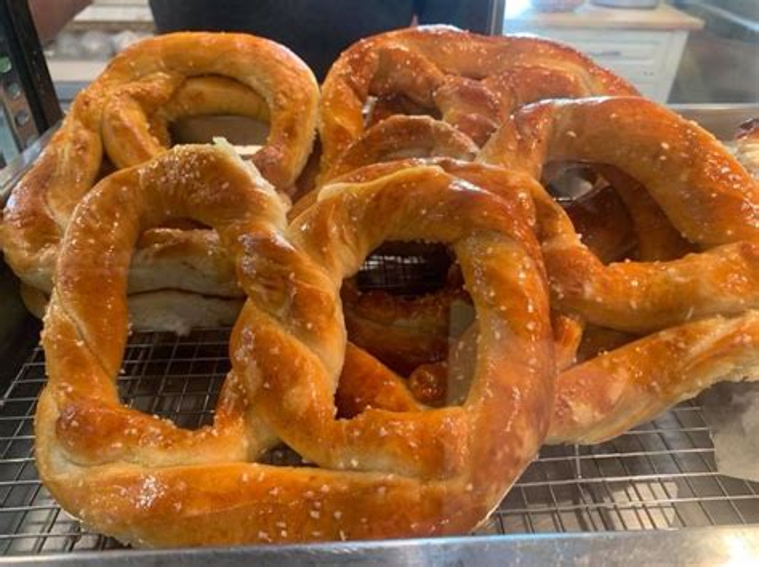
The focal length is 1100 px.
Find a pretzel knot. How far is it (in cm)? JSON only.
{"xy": [290, 362], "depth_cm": 33.7}
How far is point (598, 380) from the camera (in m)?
0.35
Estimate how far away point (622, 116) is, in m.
0.39
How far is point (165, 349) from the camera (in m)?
0.42
